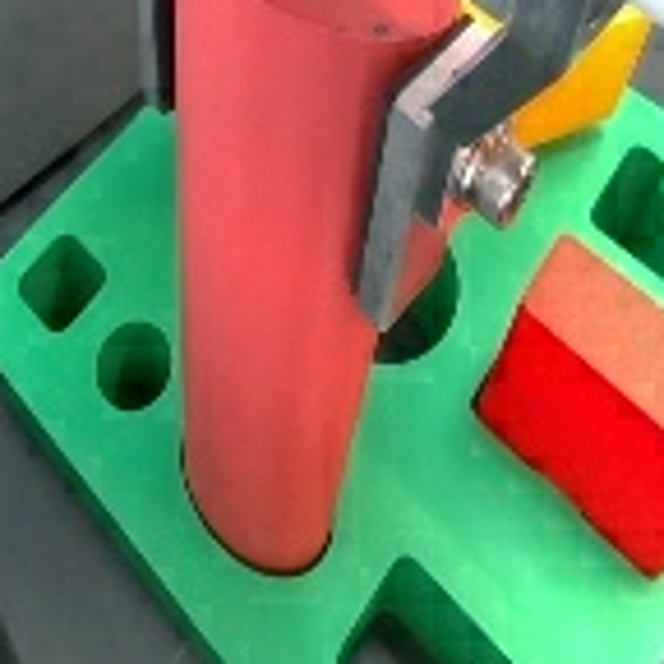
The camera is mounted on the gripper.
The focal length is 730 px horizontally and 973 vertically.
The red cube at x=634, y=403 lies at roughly 0.192 metres from the camera.
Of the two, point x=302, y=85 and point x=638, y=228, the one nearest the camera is point x=302, y=85.
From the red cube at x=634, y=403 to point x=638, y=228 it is 0.132 metres.
